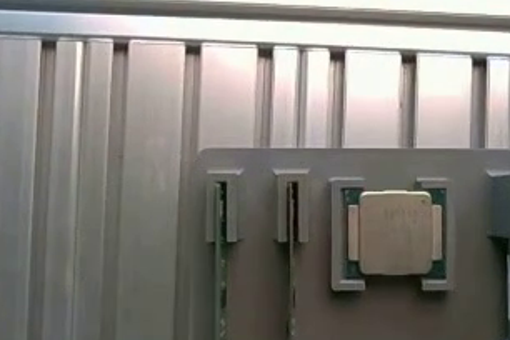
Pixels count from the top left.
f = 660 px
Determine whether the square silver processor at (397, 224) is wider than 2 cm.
Yes.

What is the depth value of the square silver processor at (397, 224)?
About 34 cm.

